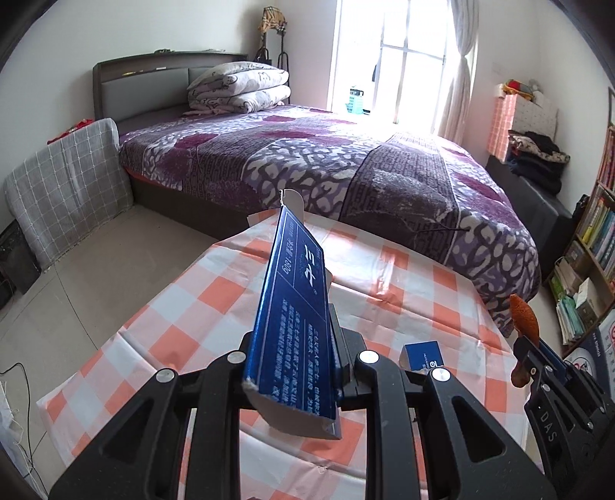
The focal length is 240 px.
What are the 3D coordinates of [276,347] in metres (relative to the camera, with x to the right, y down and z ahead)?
(-0.007, 0.025, 0.061)

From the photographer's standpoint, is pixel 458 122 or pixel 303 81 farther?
pixel 303 81

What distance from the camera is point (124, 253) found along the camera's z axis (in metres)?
0.759

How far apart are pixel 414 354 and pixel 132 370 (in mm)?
370

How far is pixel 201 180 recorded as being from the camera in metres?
0.678

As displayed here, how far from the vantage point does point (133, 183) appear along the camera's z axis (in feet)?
3.089

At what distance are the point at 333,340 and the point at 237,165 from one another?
0.617m

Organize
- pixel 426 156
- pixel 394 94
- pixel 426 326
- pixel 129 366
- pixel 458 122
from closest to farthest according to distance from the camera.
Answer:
pixel 129 366 → pixel 426 326 → pixel 426 156 → pixel 458 122 → pixel 394 94

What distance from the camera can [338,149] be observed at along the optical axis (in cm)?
63.7

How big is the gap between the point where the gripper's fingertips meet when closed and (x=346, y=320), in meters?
0.207

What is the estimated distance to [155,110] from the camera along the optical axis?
3.853 ft

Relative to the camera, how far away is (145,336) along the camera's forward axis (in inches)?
10.39

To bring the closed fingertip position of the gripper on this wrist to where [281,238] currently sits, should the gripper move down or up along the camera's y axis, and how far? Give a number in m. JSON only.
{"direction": "up", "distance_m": 0.042}

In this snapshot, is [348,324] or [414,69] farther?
[414,69]

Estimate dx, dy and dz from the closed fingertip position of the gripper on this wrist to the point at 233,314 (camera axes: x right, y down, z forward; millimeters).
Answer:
(-97, 48, 184)

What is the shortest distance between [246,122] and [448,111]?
1857 millimetres

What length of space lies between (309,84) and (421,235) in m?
2.445

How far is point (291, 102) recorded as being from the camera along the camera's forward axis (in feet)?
7.520

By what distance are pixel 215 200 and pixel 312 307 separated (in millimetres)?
679

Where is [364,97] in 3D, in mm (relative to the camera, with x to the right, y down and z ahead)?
(678, -1735, 2135)

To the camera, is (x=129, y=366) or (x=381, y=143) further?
(x=381, y=143)

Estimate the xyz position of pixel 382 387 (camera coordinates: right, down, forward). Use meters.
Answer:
(0.024, 0.040, 0.061)

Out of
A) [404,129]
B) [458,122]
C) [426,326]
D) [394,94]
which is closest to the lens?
[426,326]

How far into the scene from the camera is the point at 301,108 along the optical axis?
1656 mm

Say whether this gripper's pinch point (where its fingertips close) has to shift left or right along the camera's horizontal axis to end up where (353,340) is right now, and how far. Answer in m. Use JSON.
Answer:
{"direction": "right", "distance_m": 0.022}

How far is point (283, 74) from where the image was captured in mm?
1487

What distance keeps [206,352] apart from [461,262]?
0.514 meters
